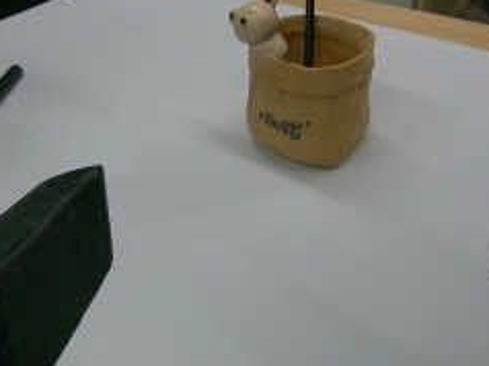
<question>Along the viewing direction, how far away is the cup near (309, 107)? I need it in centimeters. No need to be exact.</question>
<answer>27</answer>
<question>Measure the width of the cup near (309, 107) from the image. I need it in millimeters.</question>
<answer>75</answer>
